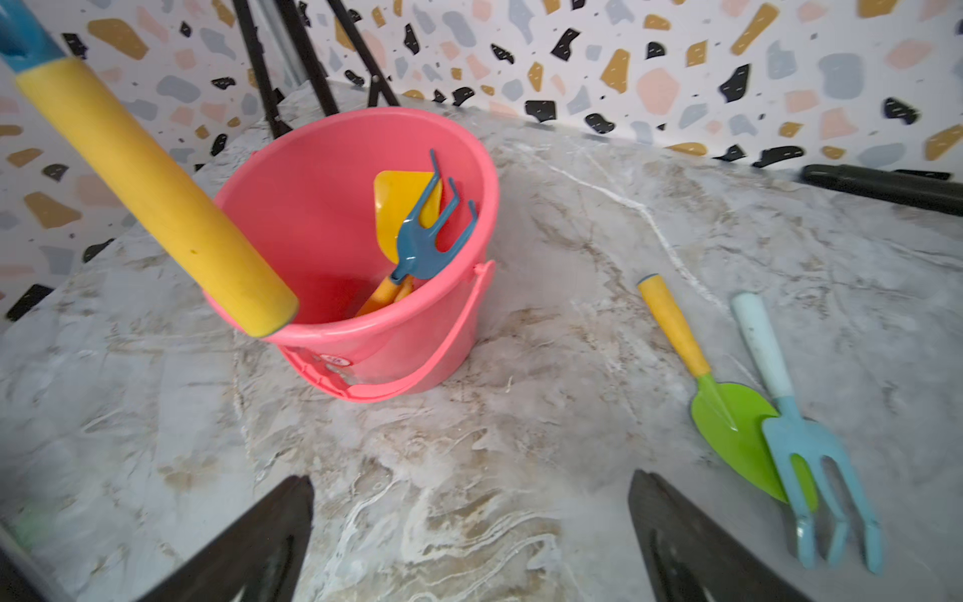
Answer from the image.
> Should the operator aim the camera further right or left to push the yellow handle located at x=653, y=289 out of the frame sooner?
Left
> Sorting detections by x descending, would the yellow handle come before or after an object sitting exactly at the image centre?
Before
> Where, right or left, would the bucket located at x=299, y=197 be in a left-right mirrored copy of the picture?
Right
